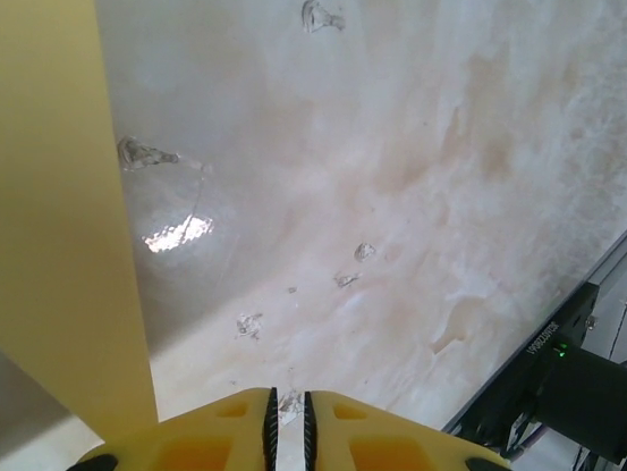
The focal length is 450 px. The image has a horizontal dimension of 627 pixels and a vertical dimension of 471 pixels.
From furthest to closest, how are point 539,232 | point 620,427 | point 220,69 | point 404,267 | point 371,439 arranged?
point 620,427 > point 539,232 > point 404,267 > point 220,69 > point 371,439

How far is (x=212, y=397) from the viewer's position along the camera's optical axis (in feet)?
0.387

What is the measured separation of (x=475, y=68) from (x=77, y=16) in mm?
132

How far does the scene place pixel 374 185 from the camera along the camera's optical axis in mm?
139

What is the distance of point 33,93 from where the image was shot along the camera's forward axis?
67 millimetres

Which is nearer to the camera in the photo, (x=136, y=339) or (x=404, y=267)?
(x=136, y=339)

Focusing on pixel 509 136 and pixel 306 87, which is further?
pixel 509 136

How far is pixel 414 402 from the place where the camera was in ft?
0.695

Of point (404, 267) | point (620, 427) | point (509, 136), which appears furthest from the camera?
point (620, 427)

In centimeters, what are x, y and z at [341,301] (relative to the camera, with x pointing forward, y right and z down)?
(14.5, 0.9, 2.1)

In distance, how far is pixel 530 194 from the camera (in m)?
0.232

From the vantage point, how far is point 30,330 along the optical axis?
3.00 inches

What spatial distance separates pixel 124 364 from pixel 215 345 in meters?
0.025

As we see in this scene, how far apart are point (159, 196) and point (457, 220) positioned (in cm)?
13.1

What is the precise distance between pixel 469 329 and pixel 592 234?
18.0 centimetres

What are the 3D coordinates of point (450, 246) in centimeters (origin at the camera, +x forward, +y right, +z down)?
(18.8, 5.7, 0.5)

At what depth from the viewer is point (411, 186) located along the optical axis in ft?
0.503

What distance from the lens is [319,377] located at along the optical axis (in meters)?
0.150

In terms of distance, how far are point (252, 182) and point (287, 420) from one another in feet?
0.274

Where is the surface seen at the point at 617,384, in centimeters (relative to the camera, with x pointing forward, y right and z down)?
(29.5, 19.7, 9.6)

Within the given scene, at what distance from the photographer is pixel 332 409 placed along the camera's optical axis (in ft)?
0.260

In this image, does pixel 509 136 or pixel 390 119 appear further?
pixel 509 136
